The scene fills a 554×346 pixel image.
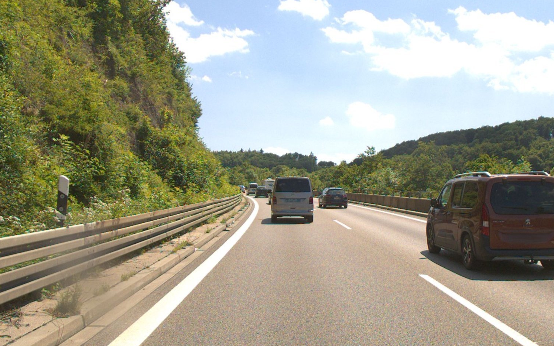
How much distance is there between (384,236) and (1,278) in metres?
13.7

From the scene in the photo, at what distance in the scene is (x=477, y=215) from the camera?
35.5 feet

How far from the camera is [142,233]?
12.0 metres

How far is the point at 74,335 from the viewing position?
628cm

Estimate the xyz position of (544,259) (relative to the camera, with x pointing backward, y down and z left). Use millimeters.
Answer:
(-9928, 1411, -4561)

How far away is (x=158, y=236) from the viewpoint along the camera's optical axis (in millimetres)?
13688

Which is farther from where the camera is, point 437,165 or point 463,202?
point 437,165

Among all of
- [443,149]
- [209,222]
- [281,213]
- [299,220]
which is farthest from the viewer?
[443,149]

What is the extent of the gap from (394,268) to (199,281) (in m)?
3.83

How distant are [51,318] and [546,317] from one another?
575 centimetres

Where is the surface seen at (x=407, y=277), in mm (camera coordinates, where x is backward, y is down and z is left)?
(-10196, 1724, -2267)

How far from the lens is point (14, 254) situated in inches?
257

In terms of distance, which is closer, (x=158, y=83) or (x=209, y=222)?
(x=209, y=222)

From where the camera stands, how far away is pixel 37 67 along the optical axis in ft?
50.8

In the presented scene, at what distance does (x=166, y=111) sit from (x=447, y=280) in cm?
3419

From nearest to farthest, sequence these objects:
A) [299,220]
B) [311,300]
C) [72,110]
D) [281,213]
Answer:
[311,300] → [72,110] → [281,213] → [299,220]

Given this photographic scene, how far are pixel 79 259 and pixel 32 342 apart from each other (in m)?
3.13

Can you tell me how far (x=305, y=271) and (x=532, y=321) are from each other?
16.1 ft

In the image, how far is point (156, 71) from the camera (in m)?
42.9

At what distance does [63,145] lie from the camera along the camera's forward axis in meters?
17.2

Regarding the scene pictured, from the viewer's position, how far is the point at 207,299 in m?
8.17

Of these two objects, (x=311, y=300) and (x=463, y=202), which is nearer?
(x=311, y=300)

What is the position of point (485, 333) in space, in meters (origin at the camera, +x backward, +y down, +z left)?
(-6.26, 1.64, -2.23)
